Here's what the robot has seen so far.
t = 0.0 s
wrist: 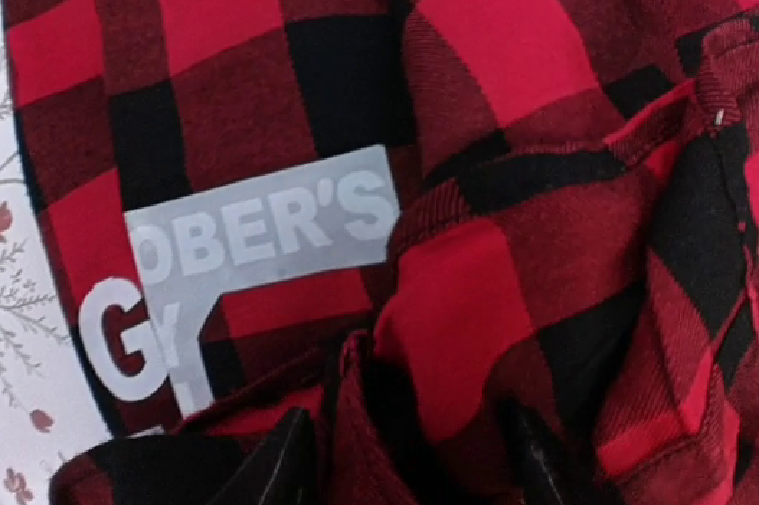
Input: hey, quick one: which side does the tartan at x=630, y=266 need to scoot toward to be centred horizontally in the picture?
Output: Left
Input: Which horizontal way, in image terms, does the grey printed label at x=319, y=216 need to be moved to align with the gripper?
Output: Right
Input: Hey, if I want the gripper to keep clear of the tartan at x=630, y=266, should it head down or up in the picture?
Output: Down
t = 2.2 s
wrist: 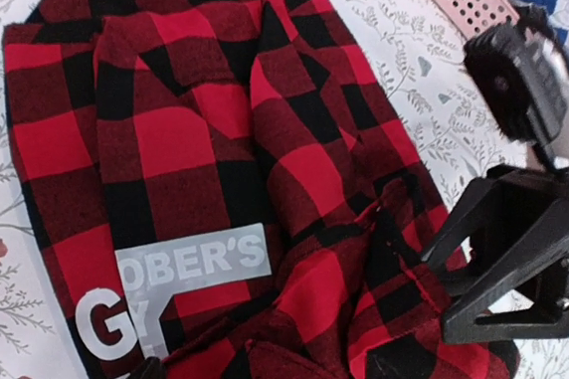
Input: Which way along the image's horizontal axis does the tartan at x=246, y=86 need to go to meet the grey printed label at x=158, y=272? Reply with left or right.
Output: Left
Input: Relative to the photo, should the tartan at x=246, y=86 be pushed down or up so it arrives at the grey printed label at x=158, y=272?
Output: Down
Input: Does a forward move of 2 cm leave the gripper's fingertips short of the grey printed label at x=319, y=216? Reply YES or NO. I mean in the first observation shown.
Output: YES
